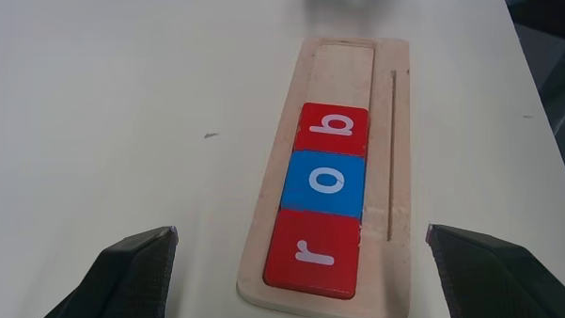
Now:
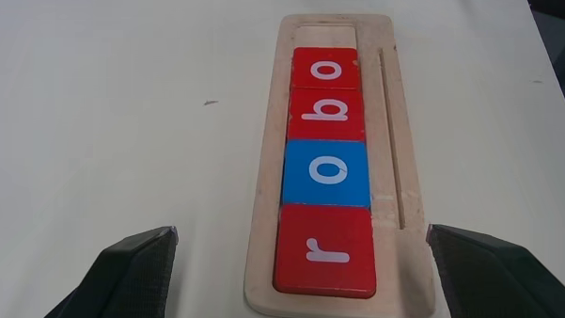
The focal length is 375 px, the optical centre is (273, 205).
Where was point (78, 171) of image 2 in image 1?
[105, 162]
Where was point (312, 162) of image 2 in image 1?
[313, 171]
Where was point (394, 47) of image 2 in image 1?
[407, 71]
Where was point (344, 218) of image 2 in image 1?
[335, 225]
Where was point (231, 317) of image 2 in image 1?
[224, 304]
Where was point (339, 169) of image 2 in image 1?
[337, 180]
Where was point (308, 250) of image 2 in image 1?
[298, 251]
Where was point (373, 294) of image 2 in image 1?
[353, 295]
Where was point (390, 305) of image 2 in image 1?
[368, 307]
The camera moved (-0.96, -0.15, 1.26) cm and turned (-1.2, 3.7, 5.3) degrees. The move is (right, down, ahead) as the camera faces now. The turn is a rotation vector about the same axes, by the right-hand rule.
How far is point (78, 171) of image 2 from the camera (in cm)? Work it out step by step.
Same point in image 1: (105, 162)
Lens distortion: small
With the camera's turn undone = (105, 162) rotated by (1.2, -3.7, -5.3) degrees = (71, 170)
Disparity in x = 71 − 78 = -7 px, too small to triangulate
Estimated depth ≈ 15.9 cm
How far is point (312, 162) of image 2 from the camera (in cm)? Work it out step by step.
Same point in image 1: (313, 171)
Lens distortion: small
With the camera's turn undone = (313, 171) rotated by (1.2, -3.7, -5.3) degrees = (285, 161)
Disparity in x = 285 − 312 = -27 px
Pixels from centre = 285 − 273 = 12 px
Depth = (focal length × move right − pixels from centre × move ahead) / disparity = (375 × (-0.96) − 12 × 1.26) / (-27) = (-360 − 15.12) / (-27) = -375.12 / (-27) = 13.9 cm
